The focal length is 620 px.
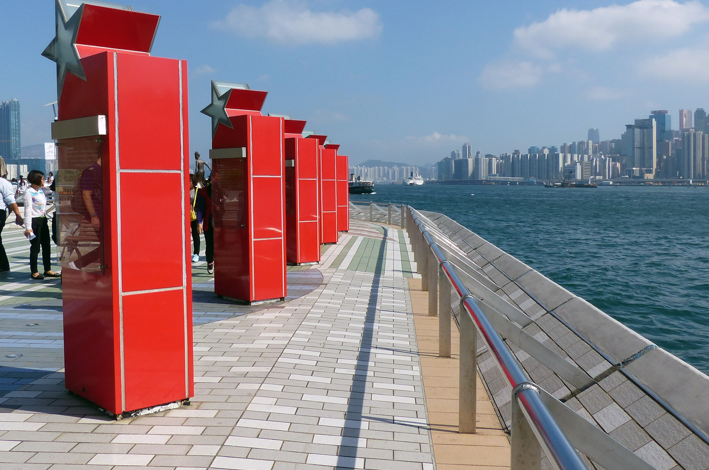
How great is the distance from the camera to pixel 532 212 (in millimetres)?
66591

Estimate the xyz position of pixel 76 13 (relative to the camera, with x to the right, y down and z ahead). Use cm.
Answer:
(-184, -146, 408)

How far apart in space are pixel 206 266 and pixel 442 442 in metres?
8.33

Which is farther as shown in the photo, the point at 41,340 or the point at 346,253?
the point at 346,253

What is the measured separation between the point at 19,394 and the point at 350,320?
3460 mm

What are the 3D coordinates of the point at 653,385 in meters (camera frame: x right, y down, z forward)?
(2.05, 1.03, 4.30)

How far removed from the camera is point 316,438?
12.3 feet

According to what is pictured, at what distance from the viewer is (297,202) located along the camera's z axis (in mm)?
11759

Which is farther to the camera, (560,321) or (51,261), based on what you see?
(51,261)

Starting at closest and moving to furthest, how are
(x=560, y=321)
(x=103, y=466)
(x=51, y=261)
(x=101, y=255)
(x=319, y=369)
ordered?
(x=103, y=466), (x=101, y=255), (x=319, y=369), (x=560, y=321), (x=51, y=261)

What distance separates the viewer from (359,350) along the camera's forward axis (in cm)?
575

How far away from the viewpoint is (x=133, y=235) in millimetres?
4054

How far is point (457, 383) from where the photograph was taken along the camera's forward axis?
4848 mm

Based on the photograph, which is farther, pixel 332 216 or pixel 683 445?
pixel 332 216

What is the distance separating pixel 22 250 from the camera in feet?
44.5

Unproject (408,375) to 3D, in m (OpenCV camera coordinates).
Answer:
(0.43, 1.13, 5.03)

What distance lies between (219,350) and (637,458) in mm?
4381

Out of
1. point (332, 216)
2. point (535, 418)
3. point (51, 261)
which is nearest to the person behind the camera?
point (535, 418)

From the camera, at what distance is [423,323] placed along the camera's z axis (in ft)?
23.0

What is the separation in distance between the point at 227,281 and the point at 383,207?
20.3 meters

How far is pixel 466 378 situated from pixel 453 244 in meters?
11.8

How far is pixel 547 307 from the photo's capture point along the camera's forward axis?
7424 millimetres

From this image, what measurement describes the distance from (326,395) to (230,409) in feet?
2.30
